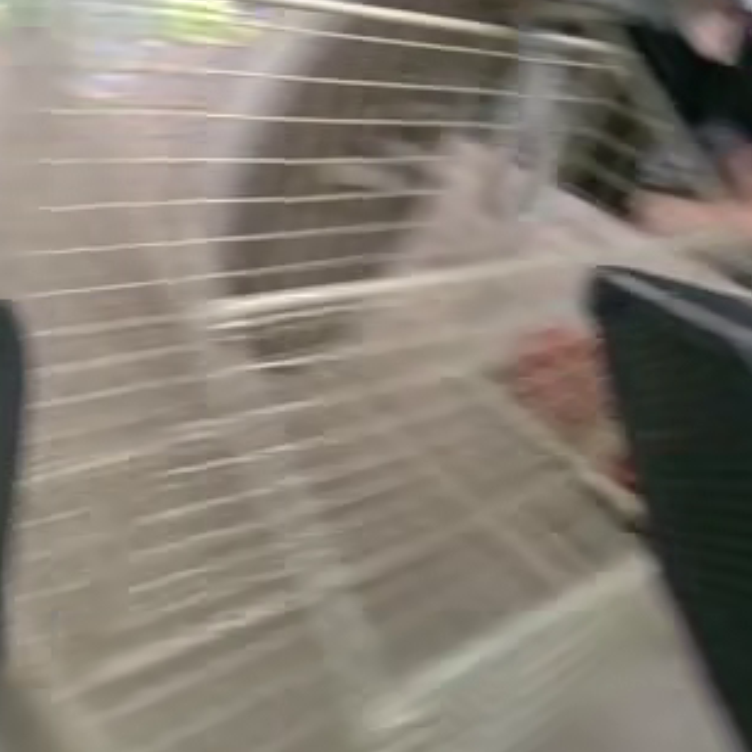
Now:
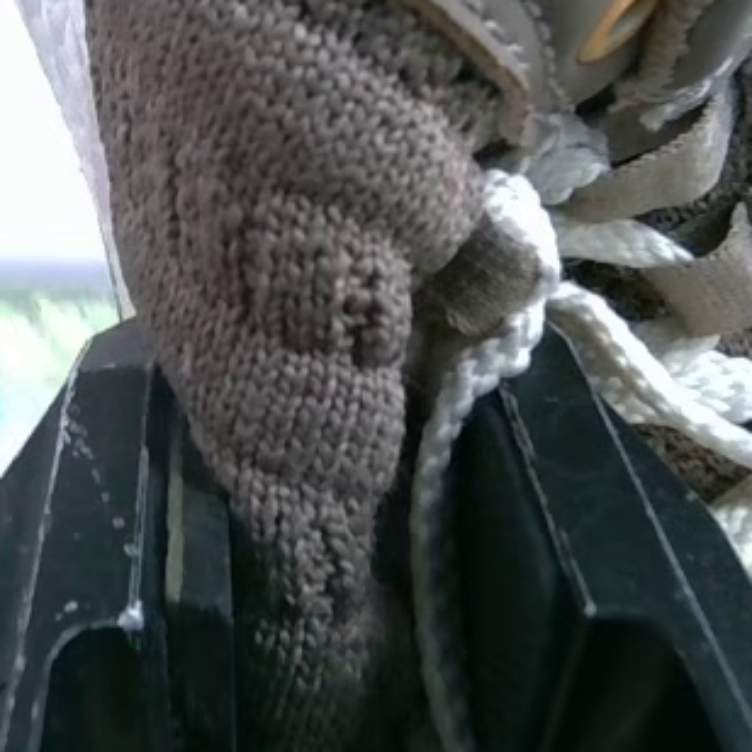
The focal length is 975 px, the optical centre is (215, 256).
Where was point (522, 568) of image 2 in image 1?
on the gripper
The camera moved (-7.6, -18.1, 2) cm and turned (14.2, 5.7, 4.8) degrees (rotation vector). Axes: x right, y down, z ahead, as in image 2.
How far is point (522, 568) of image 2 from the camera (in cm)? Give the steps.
Same point in image 1: it moves with the camera, so can't triangulate
Estimated depth ~ 6.0 cm
